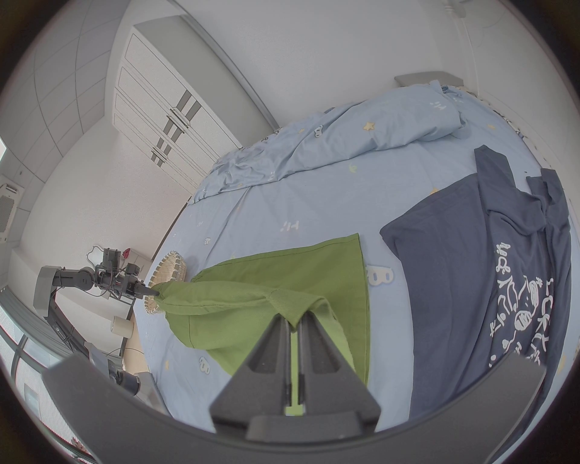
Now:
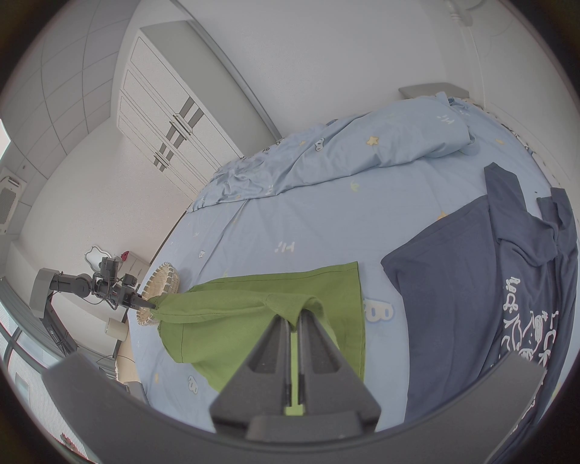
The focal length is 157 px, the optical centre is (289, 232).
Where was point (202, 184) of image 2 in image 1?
[201, 177]
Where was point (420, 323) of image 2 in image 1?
[418, 283]
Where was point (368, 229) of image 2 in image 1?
[367, 205]
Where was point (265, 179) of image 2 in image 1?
[267, 166]
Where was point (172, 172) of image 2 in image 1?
[170, 167]
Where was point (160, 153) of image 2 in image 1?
[158, 148]
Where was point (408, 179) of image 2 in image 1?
[403, 161]
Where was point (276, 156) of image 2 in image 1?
[276, 144]
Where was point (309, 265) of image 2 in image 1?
[313, 240]
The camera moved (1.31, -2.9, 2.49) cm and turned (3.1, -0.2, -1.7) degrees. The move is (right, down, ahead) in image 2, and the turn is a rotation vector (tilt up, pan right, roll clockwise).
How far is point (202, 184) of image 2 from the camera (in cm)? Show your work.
Same point in image 1: (201, 177)
Lens distortion: too large to triangulate
Depth by eye ≈ 173.5 cm
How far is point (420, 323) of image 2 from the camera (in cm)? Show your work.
Same point in image 1: (418, 283)
Lens distortion: too large to triangulate
Depth by eye ≈ 14.5 cm
